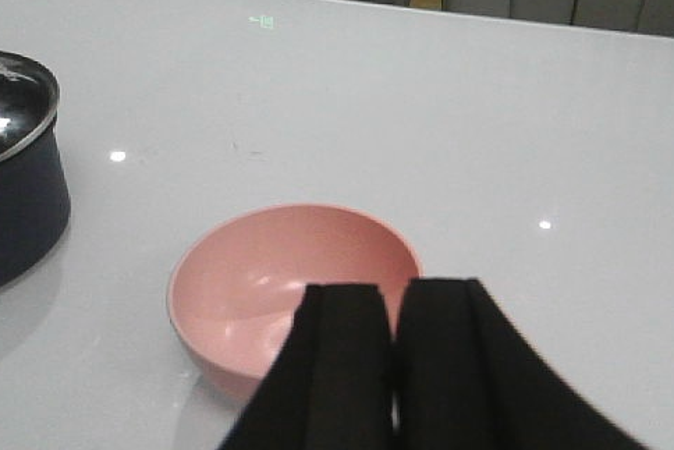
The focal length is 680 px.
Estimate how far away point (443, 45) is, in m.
0.775
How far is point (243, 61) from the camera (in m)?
0.732
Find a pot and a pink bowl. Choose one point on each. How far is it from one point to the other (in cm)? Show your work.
Pot: pixel (2, 195), depth ≈ 40.7 cm
Pink bowl: pixel (237, 283), depth ≈ 40.7 cm
Gap across the image ≈ 14.7 cm
Depth gap = 40.7 − 40.7 = 0.0 cm
Total distance = √(gap across the image² + depth gap²) = √(14.7² + 0.0²) = 14.7 cm
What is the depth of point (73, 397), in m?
0.371
